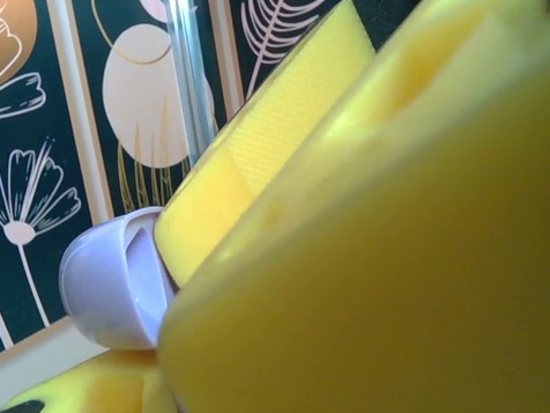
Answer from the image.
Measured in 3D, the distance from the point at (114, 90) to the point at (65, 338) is 380 millimetres.
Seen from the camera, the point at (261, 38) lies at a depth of 779 millimetres.
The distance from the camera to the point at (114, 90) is 707 millimetres.
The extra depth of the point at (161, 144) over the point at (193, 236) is 721 millimetres.
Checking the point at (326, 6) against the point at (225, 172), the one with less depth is the point at (225, 172).
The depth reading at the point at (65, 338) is 624 millimetres.
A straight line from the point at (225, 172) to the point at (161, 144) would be 753 millimetres long.
